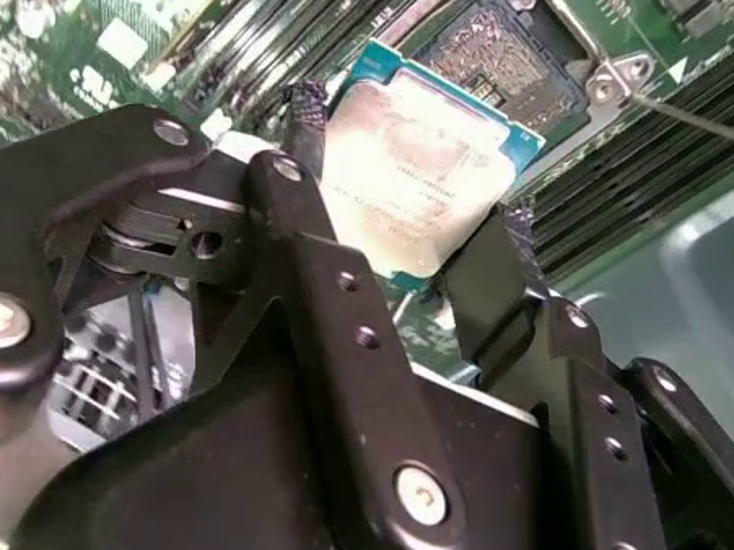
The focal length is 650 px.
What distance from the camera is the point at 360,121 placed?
0.134m

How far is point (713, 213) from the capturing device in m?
0.237

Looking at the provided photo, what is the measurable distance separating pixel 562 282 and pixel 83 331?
21.6cm

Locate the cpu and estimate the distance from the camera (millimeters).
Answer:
(436, 150), 138 millimeters

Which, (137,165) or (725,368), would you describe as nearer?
(137,165)

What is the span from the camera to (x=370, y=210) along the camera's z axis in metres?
0.148

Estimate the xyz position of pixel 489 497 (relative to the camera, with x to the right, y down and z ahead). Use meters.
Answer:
(0.014, 0.026, 0.077)

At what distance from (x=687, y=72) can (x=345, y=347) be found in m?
0.184

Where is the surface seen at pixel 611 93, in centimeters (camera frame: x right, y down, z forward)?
(7.8, -5.8, 20.5)

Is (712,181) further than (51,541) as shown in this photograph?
Yes

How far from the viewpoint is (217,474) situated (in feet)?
0.205

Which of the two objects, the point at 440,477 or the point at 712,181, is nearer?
the point at 440,477

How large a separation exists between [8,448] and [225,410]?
0.021 metres

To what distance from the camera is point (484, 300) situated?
5.48 inches

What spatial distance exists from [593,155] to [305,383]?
180 mm

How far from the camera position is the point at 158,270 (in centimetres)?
10.2

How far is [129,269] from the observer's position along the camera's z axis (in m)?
0.099

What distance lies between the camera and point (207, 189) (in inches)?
4.06
